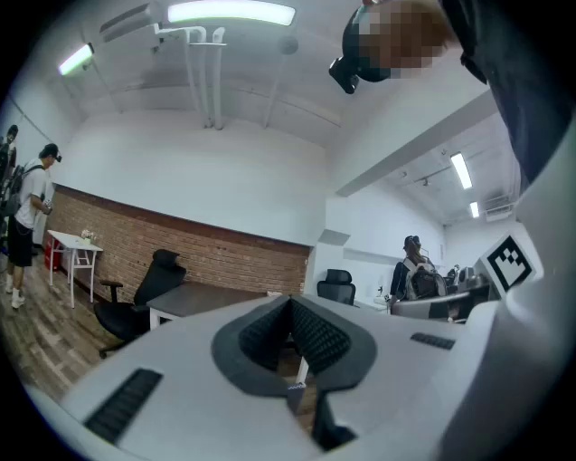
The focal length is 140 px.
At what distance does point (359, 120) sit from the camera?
1265mm

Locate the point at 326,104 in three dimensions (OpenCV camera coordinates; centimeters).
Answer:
(51.5, -166.5, 137.7)

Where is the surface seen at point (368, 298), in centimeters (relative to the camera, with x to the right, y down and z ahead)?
(122.8, 104.1, 178.3)

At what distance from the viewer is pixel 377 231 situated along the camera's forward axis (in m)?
2.02

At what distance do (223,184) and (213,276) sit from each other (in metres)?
1.04

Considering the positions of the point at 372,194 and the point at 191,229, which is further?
the point at 372,194

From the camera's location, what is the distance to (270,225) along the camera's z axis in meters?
1.52

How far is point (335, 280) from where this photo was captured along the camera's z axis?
147.8 cm

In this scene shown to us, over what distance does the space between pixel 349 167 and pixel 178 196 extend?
195.2 cm

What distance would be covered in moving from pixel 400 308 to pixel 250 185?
5.323 ft

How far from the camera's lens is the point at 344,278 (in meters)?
1.50

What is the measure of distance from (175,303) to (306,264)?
1.42 meters

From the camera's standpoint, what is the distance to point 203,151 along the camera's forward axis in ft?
4.55

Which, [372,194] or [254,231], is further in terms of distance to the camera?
[372,194]

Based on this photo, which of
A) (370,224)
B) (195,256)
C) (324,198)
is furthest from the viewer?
(370,224)

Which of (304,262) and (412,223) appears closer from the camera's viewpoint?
(304,262)

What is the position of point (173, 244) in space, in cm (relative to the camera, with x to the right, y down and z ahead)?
(-129.4, 15.6, 126.6)

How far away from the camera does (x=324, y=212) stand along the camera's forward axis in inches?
61.37

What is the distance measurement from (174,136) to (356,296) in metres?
3.51

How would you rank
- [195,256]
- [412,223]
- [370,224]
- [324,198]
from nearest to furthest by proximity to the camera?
[195,256]
[324,198]
[370,224]
[412,223]

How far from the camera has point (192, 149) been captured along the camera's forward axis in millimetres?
1343

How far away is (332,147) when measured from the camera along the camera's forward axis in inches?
70.32

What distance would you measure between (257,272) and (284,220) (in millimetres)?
679
